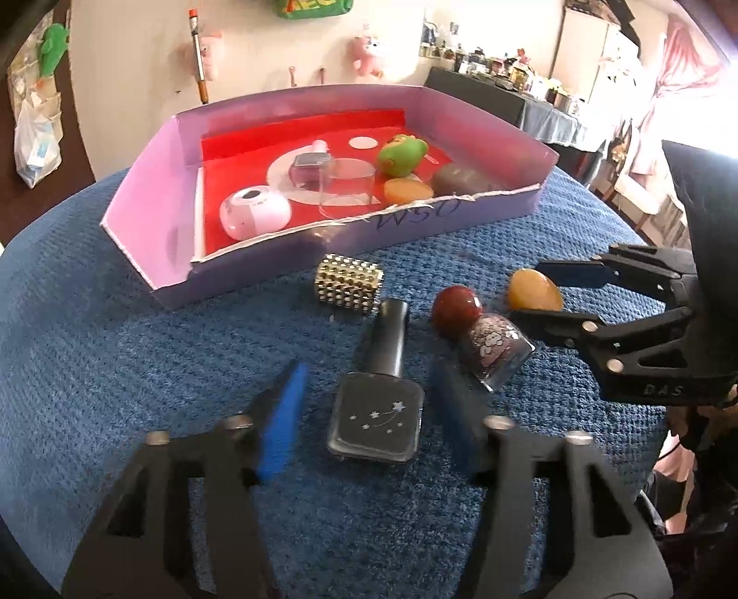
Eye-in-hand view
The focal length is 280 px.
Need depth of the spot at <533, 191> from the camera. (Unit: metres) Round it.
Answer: 0.19 metres
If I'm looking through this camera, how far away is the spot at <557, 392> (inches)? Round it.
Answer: 5 inches
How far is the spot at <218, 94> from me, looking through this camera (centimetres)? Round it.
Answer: 88 centimetres
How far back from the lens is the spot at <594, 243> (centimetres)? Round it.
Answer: 22 centimetres
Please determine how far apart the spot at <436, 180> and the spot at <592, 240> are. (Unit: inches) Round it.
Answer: 7 inches
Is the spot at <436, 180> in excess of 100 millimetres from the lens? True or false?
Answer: true
